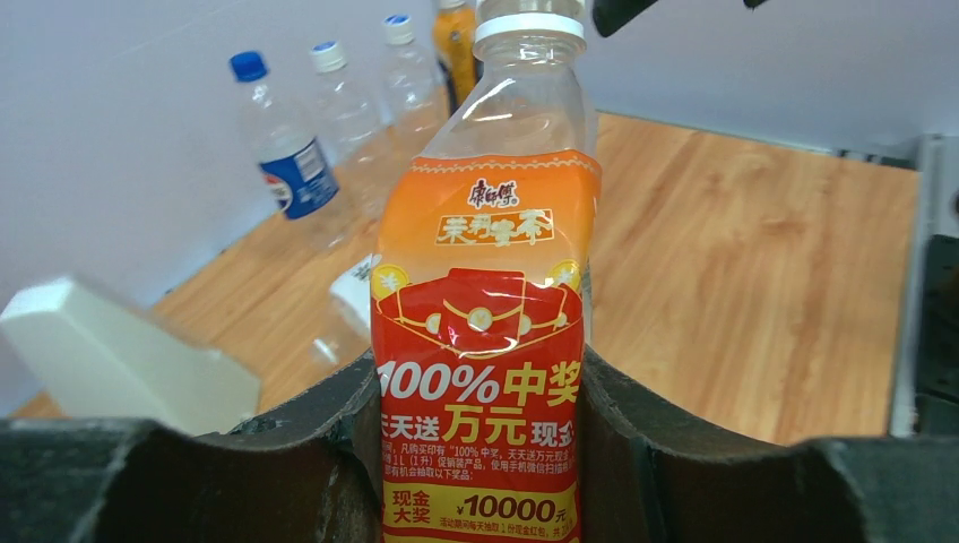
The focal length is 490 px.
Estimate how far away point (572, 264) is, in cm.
9.4
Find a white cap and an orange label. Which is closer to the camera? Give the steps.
White cap: pixel (328, 53), depth ≈ 49.4 cm
Orange label: pixel (487, 220), depth ≈ 9.9 cm
Compare the depths: 9.9 < 49.4
Closer to the camera: orange label
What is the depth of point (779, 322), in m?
0.450
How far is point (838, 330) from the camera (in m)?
0.436
